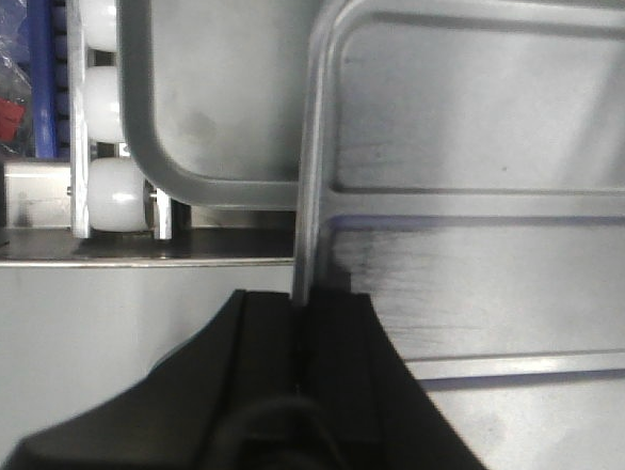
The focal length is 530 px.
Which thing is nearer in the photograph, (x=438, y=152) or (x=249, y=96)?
(x=438, y=152)

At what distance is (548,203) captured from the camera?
0.137 metres

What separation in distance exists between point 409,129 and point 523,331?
0.066 metres

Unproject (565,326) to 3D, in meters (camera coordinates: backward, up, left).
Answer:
(-0.151, -0.025, -0.070)

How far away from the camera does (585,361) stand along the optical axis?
0.158m

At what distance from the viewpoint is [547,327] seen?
15.0cm

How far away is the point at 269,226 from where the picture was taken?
0.919 feet

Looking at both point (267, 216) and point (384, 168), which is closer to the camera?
point (384, 168)

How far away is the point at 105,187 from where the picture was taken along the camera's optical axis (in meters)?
0.239

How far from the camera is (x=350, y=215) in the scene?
0.421 feet

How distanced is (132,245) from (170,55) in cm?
9.2

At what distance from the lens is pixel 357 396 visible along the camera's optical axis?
82 mm

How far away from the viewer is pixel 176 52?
0.219 meters

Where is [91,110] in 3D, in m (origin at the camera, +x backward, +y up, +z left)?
(-0.228, 0.055, 0.098)

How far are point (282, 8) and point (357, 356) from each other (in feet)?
0.563

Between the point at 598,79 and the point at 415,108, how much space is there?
4.6 centimetres

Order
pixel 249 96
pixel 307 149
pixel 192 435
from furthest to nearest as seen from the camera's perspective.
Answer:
pixel 249 96, pixel 307 149, pixel 192 435

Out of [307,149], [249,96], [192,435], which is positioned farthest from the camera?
[249,96]

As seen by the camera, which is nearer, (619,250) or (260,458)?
(260,458)

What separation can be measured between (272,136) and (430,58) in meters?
0.120

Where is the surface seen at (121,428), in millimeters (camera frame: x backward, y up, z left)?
(-66, -24, 24)

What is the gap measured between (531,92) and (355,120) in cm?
4.3

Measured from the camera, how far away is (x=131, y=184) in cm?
23.9
